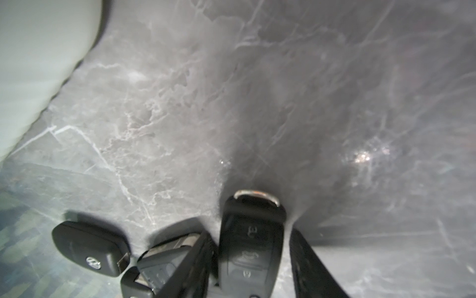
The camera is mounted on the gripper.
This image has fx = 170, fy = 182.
- lateral and vertical end effector move to the black car key @ (252, 233): right 3mm and up 18mm
- the black car key @ (252, 233) distance from viewpoint: 79mm
